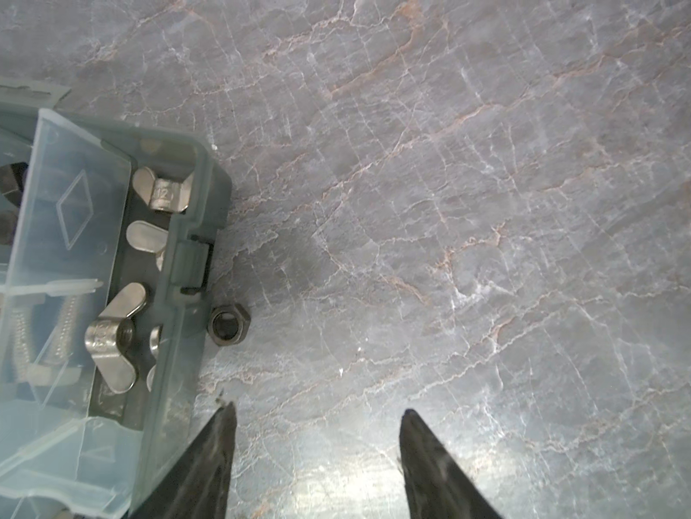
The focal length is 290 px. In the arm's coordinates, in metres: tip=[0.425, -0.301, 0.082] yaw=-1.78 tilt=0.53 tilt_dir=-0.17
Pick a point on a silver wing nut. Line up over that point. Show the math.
Silver wing nut: at (163, 193)
Where the gripper would land: (316, 358)
Gap right in the picture ≈ -0.082 m
Gap up in the picture ≈ 0.087 m
Picture right, in the arm's axes = (cos(yaw), sin(yaw)) = (cos(-1.78), sin(-1.78)) = (-0.208, -0.978)
Picture up, in the arm's axes = (-sin(yaw), cos(yaw)) = (0.978, -0.208)
Move = gap right × picture right + gap up × picture up = -0.082 × (-0.208, -0.978) + 0.087 × (0.978, -0.208) = (0.102, 0.062) m
New position = tip + move = (0.425, -0.301) + (0.102, 0.062) = (0.527, -0.239) m
Length of the move = √(0.102² + 0.062²) = 0.119 m
Lined up before the move (within 0.02 m)? 0.119 ≥ 0.02, so no
